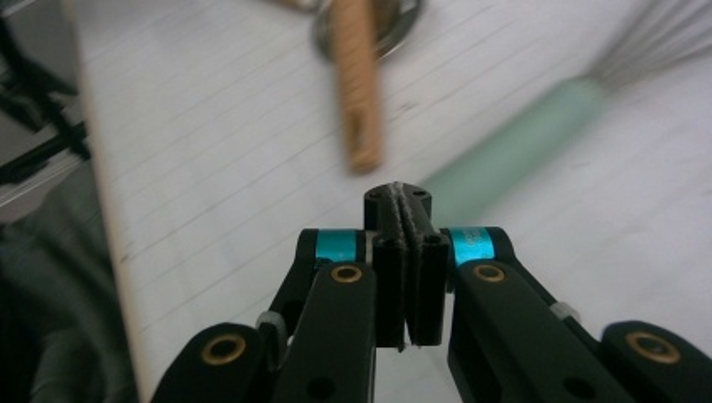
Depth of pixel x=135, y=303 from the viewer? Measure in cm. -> About 16.9 centimetres.
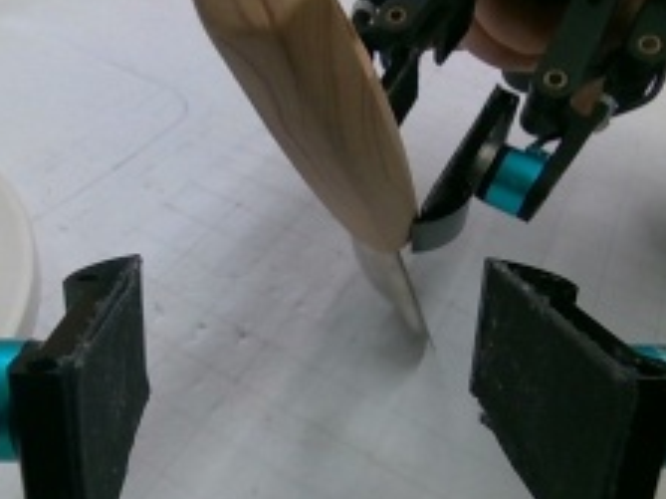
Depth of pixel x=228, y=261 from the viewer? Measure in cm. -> About 24.2 centimetres.
